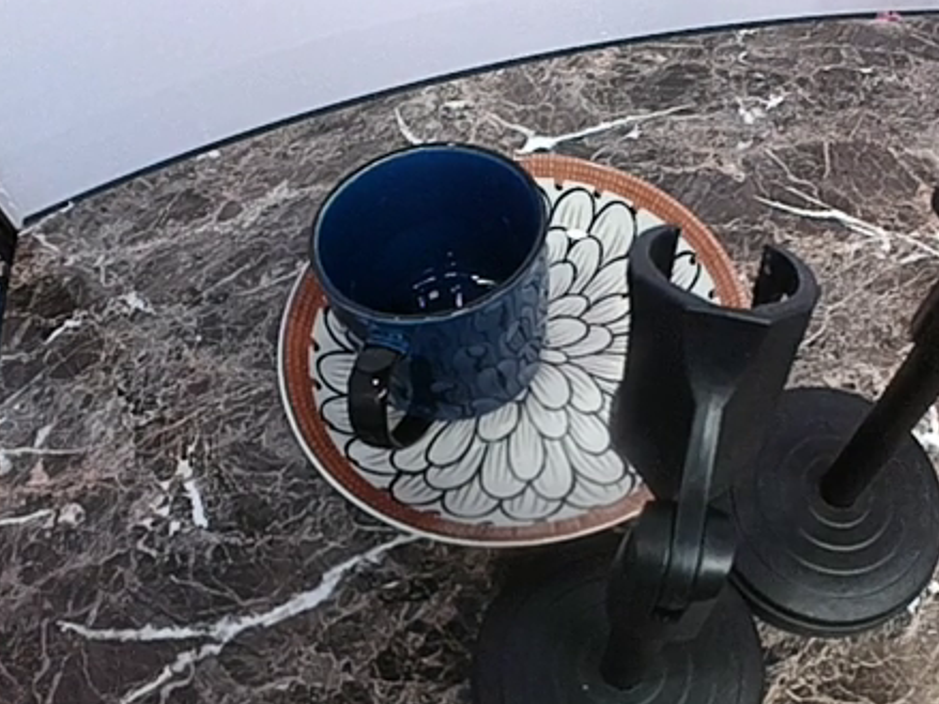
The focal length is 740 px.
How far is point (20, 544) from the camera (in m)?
0.307
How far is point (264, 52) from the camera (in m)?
0.423
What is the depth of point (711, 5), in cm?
48.9
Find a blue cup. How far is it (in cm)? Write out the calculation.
Position in the image: (428, 238)
Edge pixels: (408, 148), (474, 416)
Size in the image = √((474 − 408)² + (416 − 148)²) = 276 px
Physical size ≈ 11.4 cm
Depth = focal length × physical size / size in the image = 740 × 11.4 / 276 = 30.6 cm
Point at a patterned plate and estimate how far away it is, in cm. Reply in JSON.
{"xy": [529, 473], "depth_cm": 30.4}
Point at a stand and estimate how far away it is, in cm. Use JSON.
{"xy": [837, 512], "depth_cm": 27.8}
